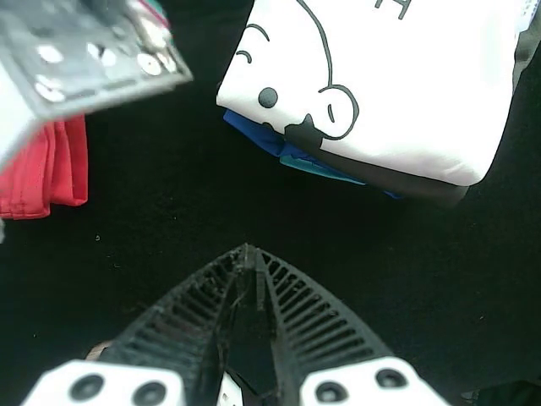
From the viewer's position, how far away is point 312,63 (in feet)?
0.654

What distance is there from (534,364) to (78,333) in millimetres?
366

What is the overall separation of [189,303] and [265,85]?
0.428 ft

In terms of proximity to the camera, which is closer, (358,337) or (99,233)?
(358,337)

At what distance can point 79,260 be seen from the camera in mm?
263

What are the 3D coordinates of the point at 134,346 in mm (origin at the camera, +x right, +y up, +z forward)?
(-30, -33, 87)

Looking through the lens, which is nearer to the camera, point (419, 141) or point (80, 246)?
point (419, 141)

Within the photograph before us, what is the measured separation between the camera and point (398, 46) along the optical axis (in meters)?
0.201

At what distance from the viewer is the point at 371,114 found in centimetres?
20.3

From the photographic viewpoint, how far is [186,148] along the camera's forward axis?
263 mm

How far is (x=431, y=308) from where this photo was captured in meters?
0.306

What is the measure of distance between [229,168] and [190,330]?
18.4 cm

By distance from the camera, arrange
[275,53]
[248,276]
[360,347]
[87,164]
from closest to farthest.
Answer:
[360,347]
[248,276]
[275,53]
[87,164]

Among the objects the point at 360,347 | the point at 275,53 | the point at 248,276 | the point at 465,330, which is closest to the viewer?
the point at 360,347

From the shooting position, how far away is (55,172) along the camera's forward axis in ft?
0.755

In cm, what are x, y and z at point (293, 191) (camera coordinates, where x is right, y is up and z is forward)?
(2.0, 0.4, 27.7)

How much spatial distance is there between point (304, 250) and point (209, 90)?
133 mm

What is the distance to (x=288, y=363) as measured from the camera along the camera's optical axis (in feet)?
0.277

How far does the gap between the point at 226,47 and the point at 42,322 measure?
22.6cm

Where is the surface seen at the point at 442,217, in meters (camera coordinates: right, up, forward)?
(0.136, -0.015, 0.299)

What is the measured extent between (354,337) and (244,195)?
0.189 m

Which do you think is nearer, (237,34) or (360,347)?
(360,347)

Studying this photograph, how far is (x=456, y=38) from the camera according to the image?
0.200 meters
